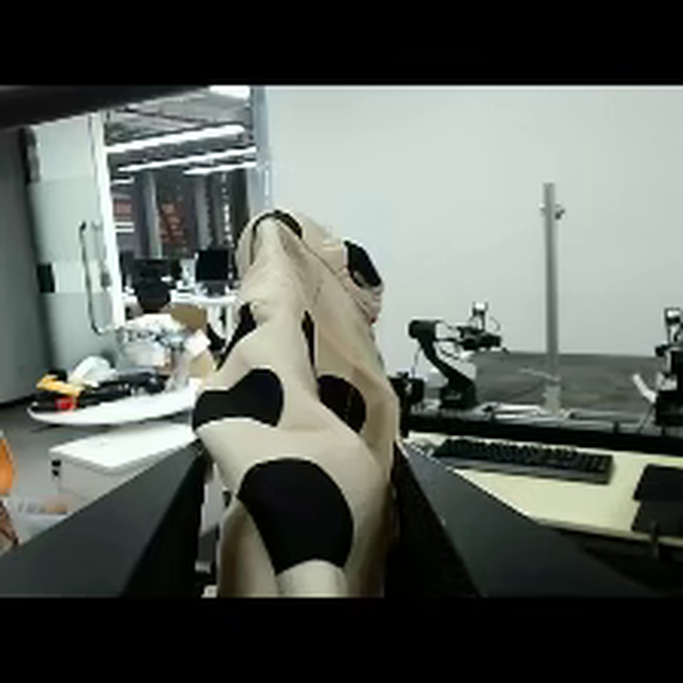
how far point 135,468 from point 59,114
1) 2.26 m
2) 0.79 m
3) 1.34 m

1) 2.26 m

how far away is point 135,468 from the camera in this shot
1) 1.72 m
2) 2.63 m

2) 2.63 m

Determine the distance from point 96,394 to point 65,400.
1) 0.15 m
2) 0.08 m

1) 0.15 m

